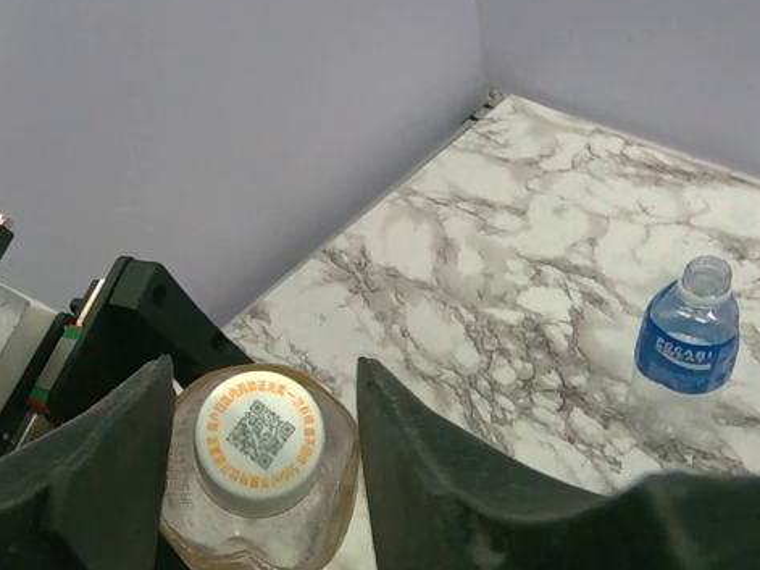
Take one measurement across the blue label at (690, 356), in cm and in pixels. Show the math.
Actual span: about 7.1 cm
Edge pixels: (643, 328), (727, 378)
Apparent span = sqrt((727 - 643)^2 + (378 - 328)^2) = 98 px
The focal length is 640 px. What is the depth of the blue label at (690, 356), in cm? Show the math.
Depth = focal length * actual span / apparent span = 640 * 7.1 / 98 = 46.4 cm
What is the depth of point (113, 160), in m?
0.64
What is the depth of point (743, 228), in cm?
65.0
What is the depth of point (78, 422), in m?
0.10
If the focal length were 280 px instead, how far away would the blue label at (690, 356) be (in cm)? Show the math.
Depth = focal length * actual span / apparent span = 280 * 7.1 / 98 = 20.3 cm
